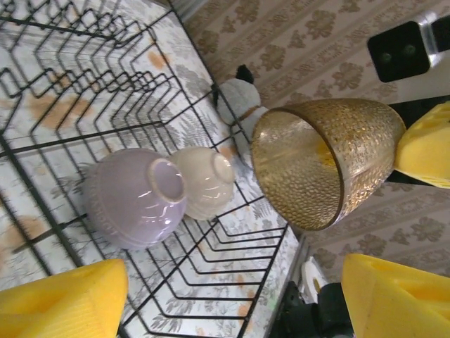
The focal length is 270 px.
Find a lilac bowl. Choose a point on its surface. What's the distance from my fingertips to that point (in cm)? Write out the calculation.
Where the fingertips would meet: pixel (232, 269), depth ≈ 9.4 cm
Lilac bowl: pixel (135, 193), depth ≈ 26.3 cm
Ahead = object depth - fingertip depth = 26.3 - 9.4 = 16.9 cm
Right of the fingertips ≈ -9.0 cm
Down from the fingertips ≈ -1.1 cm
Straight-line distance = sqrt(ahead^2 + right^2 + down^2) = sqrt(16.9^2 + (-9.0)^2 + (-1.1)^2) = 19.2 cm
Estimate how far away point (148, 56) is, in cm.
53.1
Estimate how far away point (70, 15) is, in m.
0.41
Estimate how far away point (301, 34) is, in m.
0.67
